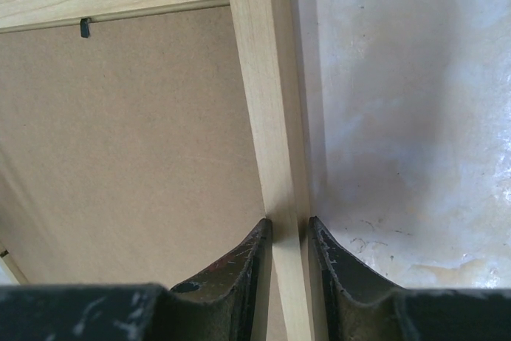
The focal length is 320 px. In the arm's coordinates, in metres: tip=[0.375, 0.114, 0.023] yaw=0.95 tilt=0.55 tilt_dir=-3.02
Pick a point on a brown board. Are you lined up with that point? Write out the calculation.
Brown board: pixel (123, 192)
Going straight down, the gripper lands at: (290, 223)
Offset right in the image ~ -0.114 m
Offset up in the image ~ -0.011 m (as if seen from straight overhead; perspective puts the point's pixel above the landing spot)
Image right, in the arm's axes = (cos(yaw), sin(yaw)) = (cos(0.95), sin(0.95)) = (0.582, 0.813)
Image up, in the arm's axes = (-sin(yaw), cos(yaw)) = (-0.813, 0.582)
Move = offset right * image right + offset up * image up = -0.114 * (0.582, 0.813) + (-0.011) * (-0.813, 0.582) = (-0.057, -0.099) m
New position = tip + move = (0.375, 0.114) + (-0.057, -0.099) = (0.318, 0.015) m
Distance to move = sqrt((-0.057)**2 + (-0.099)**2) = 0.114 m
Lined up (within 0.02 m)? 0.114 >= 0.02, so no
